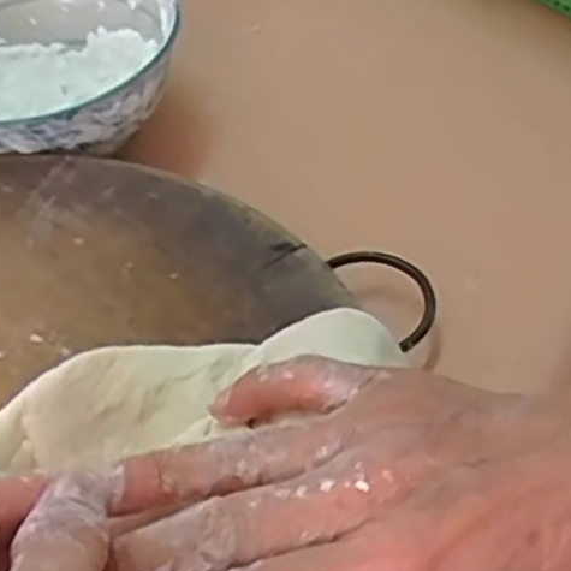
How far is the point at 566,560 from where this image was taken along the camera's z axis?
219 millimetres

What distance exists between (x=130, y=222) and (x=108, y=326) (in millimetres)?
60

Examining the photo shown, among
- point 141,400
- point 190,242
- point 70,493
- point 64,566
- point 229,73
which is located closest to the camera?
point 64,566

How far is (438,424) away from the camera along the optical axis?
0.761 feet

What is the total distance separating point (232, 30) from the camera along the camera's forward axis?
0.619 meters

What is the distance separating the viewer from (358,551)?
21.5 centimetres

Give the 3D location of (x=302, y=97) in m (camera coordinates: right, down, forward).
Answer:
(0.013, -0.126, 0.600)

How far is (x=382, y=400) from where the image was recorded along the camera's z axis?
244 millimetres

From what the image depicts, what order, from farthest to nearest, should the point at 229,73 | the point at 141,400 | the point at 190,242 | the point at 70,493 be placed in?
the point at 229,73 > the point at 190,242 > the point at 141,400 > the point at 70,493

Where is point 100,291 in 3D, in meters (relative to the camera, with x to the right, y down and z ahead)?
(-0.076, 0.003, 0.383)

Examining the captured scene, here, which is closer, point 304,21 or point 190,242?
point 190,242

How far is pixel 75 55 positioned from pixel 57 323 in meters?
0.215

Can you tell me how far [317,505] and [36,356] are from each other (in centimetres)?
17.4

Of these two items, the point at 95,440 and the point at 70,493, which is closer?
the point at 70,493

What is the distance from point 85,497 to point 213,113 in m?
0.419

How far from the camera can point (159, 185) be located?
42.3 centimetres

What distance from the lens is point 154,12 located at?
50.2 cm

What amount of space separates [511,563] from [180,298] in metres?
0.199

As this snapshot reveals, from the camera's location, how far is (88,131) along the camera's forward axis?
1.454 ft

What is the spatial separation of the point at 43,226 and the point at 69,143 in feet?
0.179

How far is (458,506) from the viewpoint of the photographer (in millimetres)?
217

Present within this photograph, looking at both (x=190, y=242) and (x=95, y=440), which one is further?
(x=190, y=242)

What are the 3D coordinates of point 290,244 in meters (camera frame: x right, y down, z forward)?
(0.003, -0.017, 0.385)
